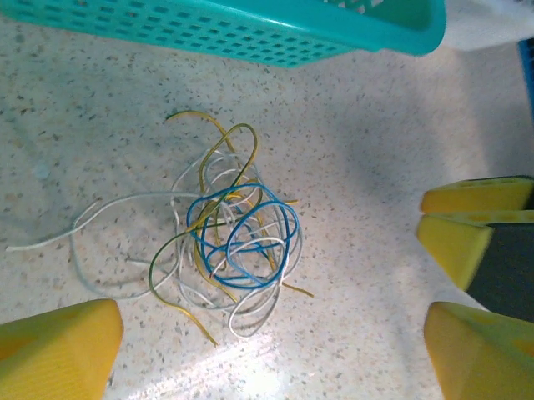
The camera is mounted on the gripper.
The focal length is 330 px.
the teal basket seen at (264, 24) alignment move from the tool axis - Left by 0.4 centimetres / up by 7.7 centimetres.
the teal basket camera distance - 12.8 centimetres.
